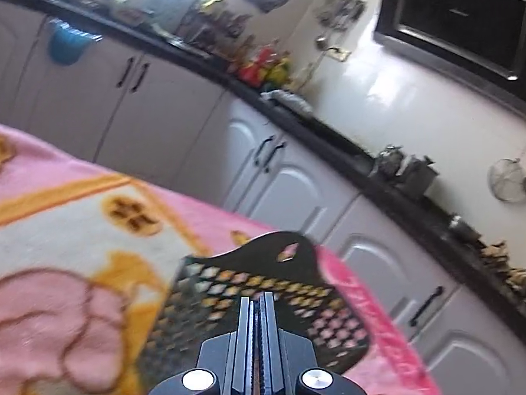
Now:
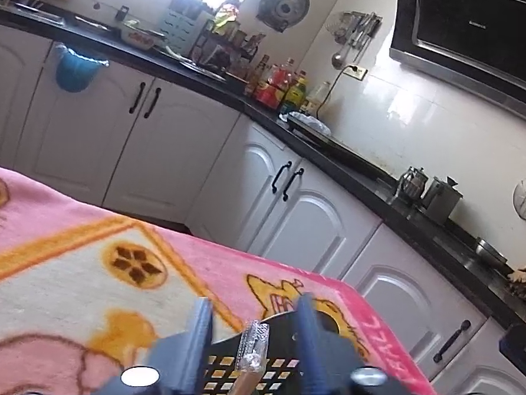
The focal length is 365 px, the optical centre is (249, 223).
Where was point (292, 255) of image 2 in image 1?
[274, 220]
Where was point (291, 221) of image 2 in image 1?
[273, 192]
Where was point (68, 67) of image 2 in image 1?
[60, 41]
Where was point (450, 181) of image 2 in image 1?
[426, 160]
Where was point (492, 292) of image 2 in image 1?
[466, 262]
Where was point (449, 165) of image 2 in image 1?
[426, 145]
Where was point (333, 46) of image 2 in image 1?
[317, 28]
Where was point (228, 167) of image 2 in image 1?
[212, 141]
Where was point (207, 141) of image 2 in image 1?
[192, 116]
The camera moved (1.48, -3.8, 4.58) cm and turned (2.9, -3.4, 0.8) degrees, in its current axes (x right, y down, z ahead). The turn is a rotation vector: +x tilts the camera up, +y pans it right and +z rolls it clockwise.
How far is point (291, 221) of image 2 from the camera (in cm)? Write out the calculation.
Same point in image 1: (273, 192)
Lens distortion: small
With the camera's turn undone = (273, 192) rotated by (-2.9, 3.4, -0.8) degrees = (294, 210)
Shift in y = 210 - 221 = -11 px
Pixels from centre = 210 - 223 = -13 px
Depth = (focal length * move down - pixels from centre * move ahead) / shift = (365 * (-3.8) - (-13) * 4.58) / (-11) = (-1387 - (-59.54)) / (-11) = -1327.46 / (-11) = 120.7 cm
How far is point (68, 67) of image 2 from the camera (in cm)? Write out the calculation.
Same point in image 1: (60, 41)
Lens distortion: too large to triangulate
Depth: about 98.2 cm
